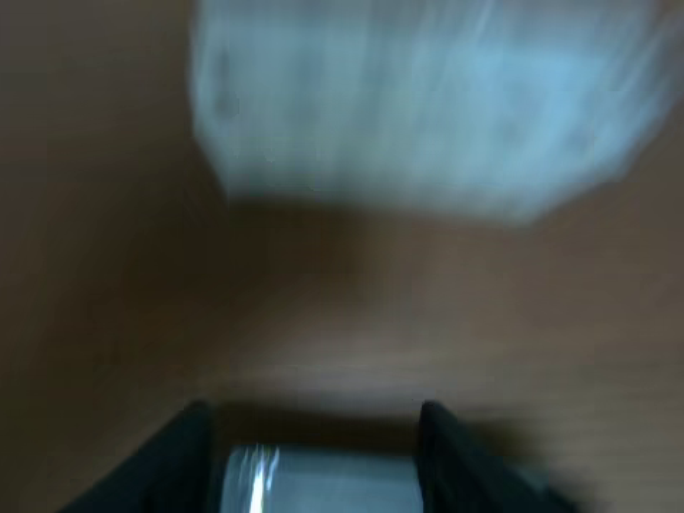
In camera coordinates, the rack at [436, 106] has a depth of 22.0 cm.
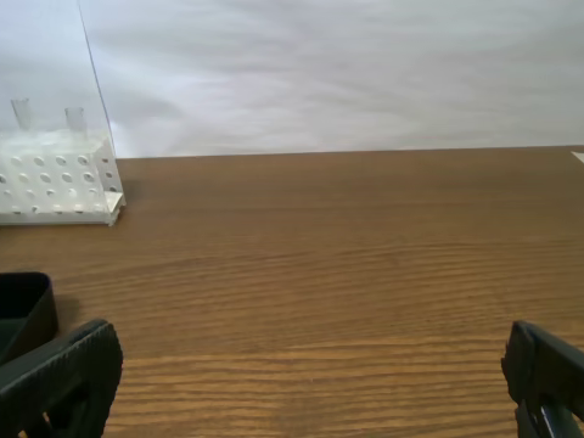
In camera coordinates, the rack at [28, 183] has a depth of 43.1 cm.
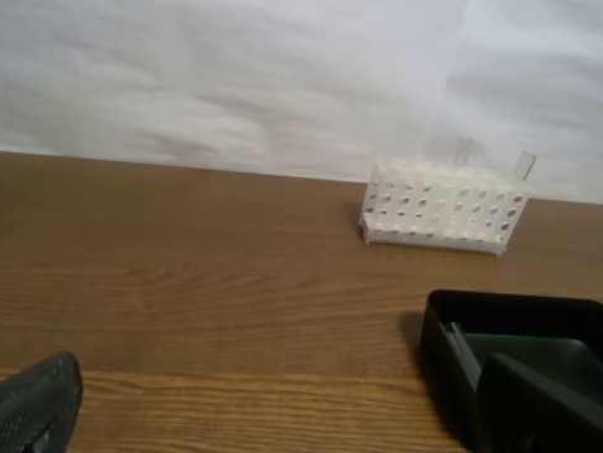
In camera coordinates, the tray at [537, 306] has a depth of 37.6 cm.
